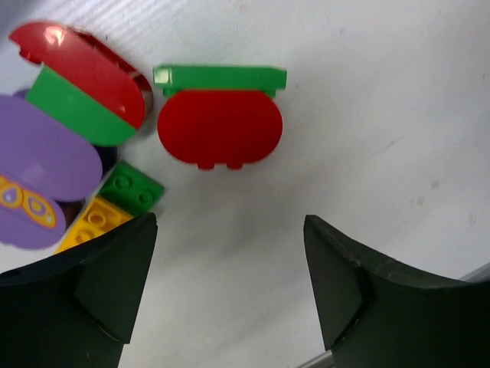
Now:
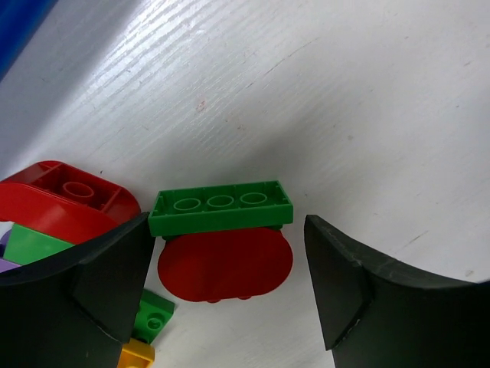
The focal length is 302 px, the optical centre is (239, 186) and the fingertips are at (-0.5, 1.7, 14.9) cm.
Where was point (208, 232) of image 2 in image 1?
[207, 89]
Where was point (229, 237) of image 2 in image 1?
[226, 97]
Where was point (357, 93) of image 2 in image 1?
out of view
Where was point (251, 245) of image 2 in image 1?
[246, 109]
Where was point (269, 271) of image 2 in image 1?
[260, 140]
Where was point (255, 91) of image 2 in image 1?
out of view
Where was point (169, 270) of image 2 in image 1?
[168, 127]
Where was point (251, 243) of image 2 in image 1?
[246, 106]
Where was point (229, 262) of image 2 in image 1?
[224, 125]
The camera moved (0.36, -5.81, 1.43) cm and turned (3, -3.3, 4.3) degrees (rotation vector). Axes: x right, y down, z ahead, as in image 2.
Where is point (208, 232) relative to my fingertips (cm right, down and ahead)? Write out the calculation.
Match in image 1: (207, 89)
Lens distortion: small
Without the rotation = (207, 89) rotated by (-3, 3.3, -4.3) degrees = (218, 109)
Parallax in y = 109 - 232 = -123 px
Pixels from centre = 109 - 186 = -77 px
Depth = (focal length * move down - pixels from centre * move ahead) / parallax = (302 * (-5.81) - (-77) * 1.43) / (-123) = (-1754.62 - (-110.11)) / (-123) = -1644.51 / (-123) = 13.4 cm
Right of the camera = (x - centre x) * depth / focal length = (208 - 239) * 13.4 / 302 = -1.4 cm
Down from the camera = (y - centre y) * depth / focal length = (232 - 186) * 13.4 / 302 = 2.0 cm
From the fingertips = (right, down, depth) - fingertips = (-1.4, 2.0, 13.4) - (-0.5, 1.7, 14.9) = (-0.9, 0.3, -1.5) cm
Would the fingertips close on that exact spot? maybe
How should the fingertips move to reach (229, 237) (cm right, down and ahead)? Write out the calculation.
Match in image 1: (226, 97)
Lens distortion: small
Without the rotation = (226, 97) rotated by (-3, 3.3, -4.3) degrees = (238, 115)
Parallax in y = 115 - 237 = -122 px
Pixels from centre = 115 - 186 = -71 px
Depth = (focal length * move down - pixels from centre * move ahead) / parallax = (302 * (-5.81) - (-71) * 1.43) / (-122) = (-1754.62 - (-101.53)) / (-122) = -1653.09 / (-122) = 13.5 cm
Right of the camera = (x - centre x) * depth / focal length = (229 - 239) * 13.5 / 302 = -0.4 cm
Down from the camera = (y - centre y) * depth / focal length = (237 - 186) * 13.5 / 302 = 2.3 cm
From the fingertips = (right, down, depth) - fingertips = (-0.4, 2.3, 13.5) - (-0.5, 1.7, 14.9) = (0.1, 0.6, -1.4) cm
Would the fingertips close on that exact spot? yes
